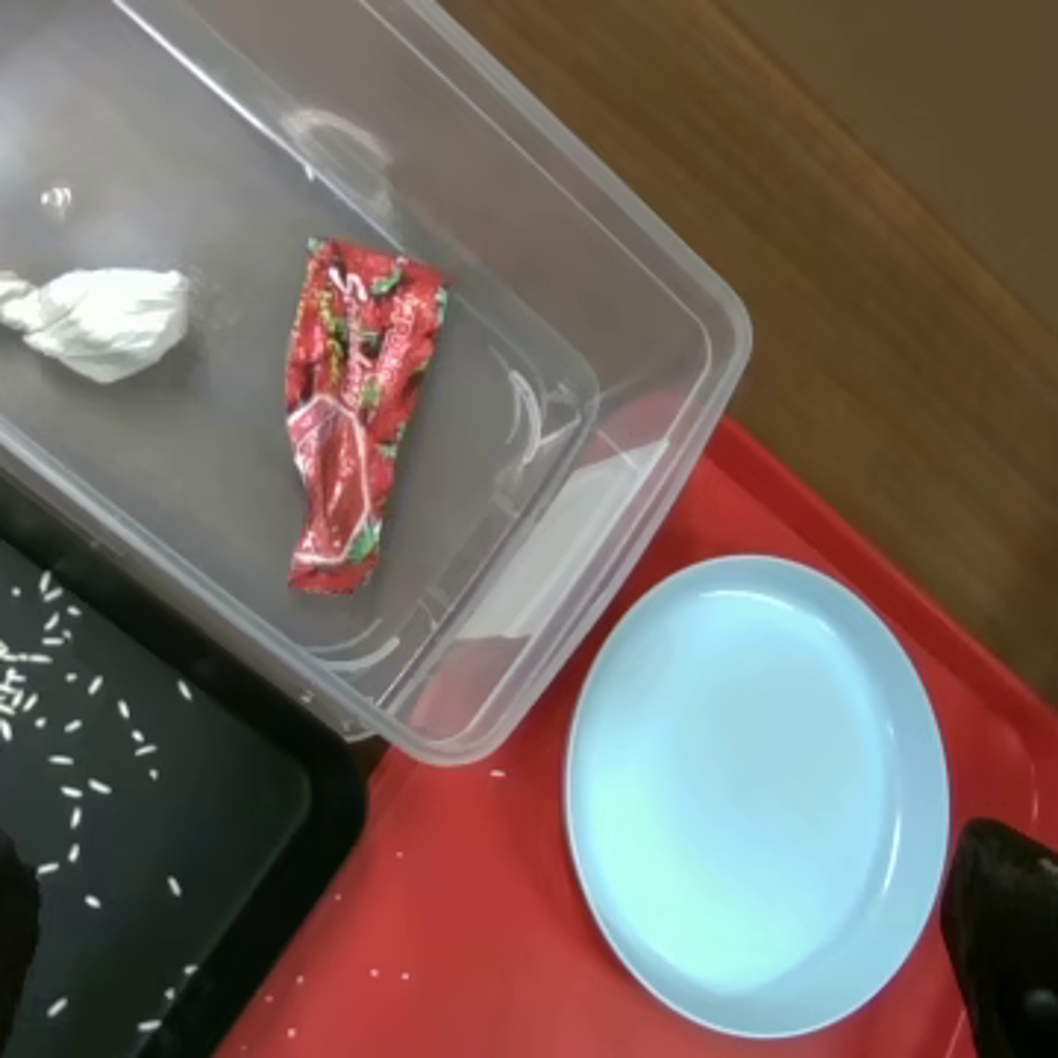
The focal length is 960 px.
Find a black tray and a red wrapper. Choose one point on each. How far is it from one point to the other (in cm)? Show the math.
Black tray: at (242, 824), depth: about 31.8 cm
Red wrapper: at (374, 298), depth: about 36.3 cm
Gap in the image plane: about 19.1 cm
Depth gap = 36.3 - 31.8 = 4.5 cm
Total distance = sqrt(gap in the image plane^2 + depth gap^2) = sqrt(19.1^2 + 4.5^2) = 19.6 cm
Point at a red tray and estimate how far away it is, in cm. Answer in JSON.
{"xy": [451, 965], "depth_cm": 33.5}
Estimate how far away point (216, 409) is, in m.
0.344
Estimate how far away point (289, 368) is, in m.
0.344
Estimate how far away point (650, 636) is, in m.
0.392
